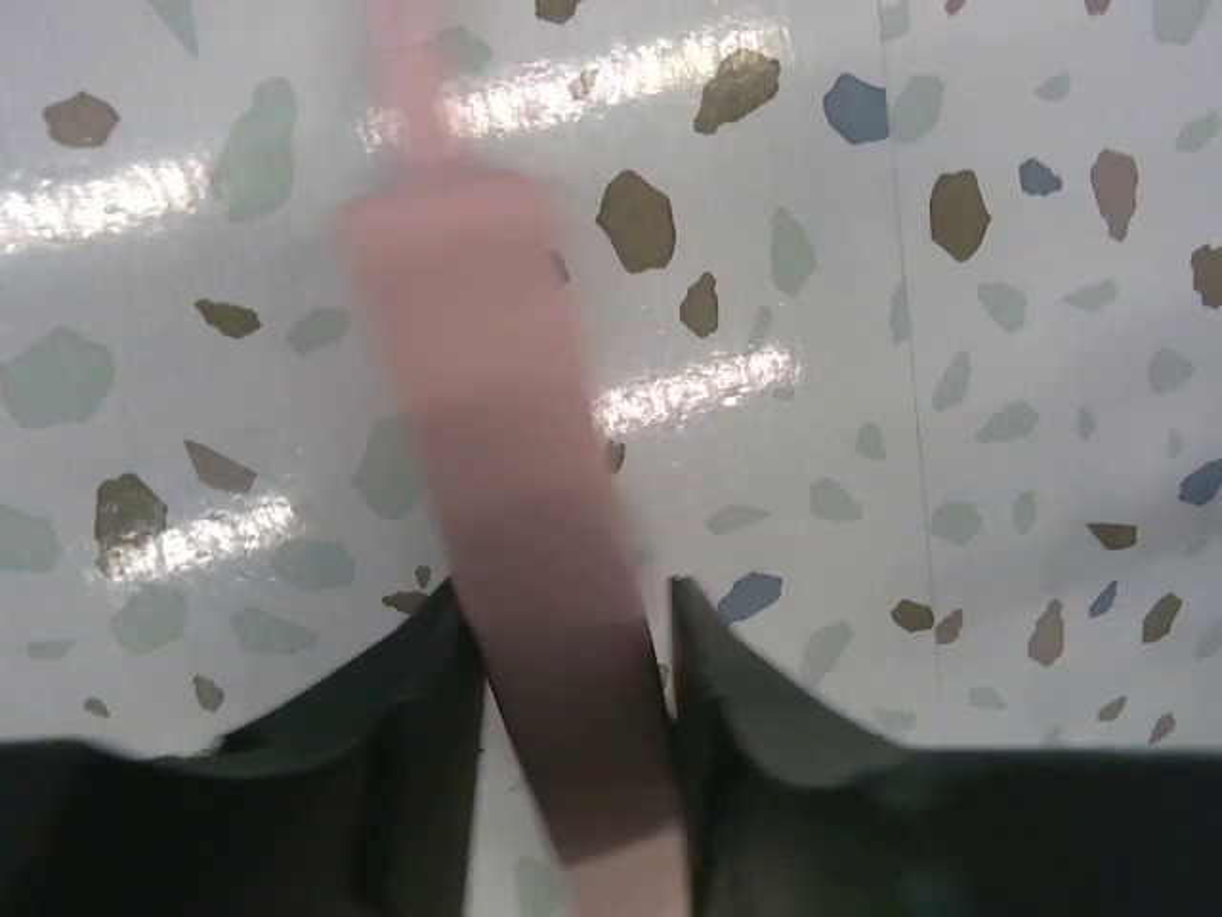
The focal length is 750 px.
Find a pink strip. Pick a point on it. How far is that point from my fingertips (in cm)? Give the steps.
Where the fingertips would meet: at (582, 588), depth ≈ 14.8 cm
Pink strip: at (468, 306), depth ≈ 10.7 cm
Ahead = object depth - fingertip depth = 10.7 - 14.8 = -4.1 cm
Right of the fingertips ≈ -1.4 cm
Down from the fingertips ≈ -4.7 cm
Distance = √(ahead² + right² + down²) = √((-4.1)² + (-1.4)² + (-4.7)²) = 6.4 cm
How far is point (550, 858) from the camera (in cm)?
18.5
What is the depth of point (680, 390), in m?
0.15
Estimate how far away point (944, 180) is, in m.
0.15
